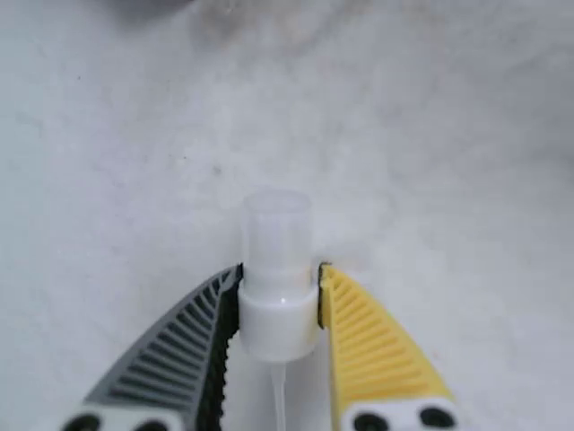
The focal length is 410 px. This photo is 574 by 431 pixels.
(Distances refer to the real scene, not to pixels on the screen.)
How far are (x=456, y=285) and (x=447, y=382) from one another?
31mm

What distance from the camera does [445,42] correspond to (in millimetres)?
130

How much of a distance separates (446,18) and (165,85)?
4.11 inches

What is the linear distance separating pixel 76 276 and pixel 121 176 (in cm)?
4.9

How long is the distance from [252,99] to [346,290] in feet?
0.257

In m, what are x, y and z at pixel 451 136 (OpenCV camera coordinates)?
(0.055, -0.024, 0.131)

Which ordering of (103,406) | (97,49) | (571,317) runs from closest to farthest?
(103,406), (571,317), (97,49)

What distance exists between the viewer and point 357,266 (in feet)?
0.459

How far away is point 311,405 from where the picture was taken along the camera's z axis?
144 millimetres

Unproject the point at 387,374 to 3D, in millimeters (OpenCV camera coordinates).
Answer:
(23, 34, 86)

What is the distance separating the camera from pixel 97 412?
75mm

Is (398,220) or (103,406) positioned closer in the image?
(103,406)

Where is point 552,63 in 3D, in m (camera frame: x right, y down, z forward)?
(0.082, -0.045, 0.121)

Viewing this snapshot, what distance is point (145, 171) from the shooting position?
16.6cm

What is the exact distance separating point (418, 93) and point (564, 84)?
0.041m

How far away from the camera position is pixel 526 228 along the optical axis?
0.406 feet

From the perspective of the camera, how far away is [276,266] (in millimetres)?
110

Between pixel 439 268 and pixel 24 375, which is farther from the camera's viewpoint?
pixel 24 375

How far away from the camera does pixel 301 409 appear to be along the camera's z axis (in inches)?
5.72

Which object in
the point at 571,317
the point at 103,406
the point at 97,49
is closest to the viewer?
the point at 103,406

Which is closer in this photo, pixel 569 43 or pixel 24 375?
pixel 569 43

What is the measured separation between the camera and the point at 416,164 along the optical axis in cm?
13.3

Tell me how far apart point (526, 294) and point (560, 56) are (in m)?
0.072
